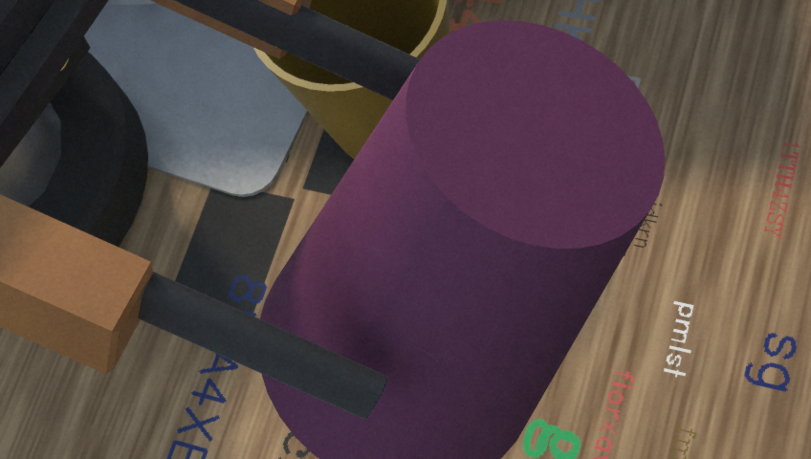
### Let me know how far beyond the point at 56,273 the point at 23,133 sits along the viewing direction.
By about 0.292 meters.

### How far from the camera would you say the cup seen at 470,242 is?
0.214 meters, roughly.

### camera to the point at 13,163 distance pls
0.534 meters, roughly.

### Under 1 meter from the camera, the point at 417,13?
Yep

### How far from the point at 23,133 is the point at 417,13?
Around 0.177 meters.

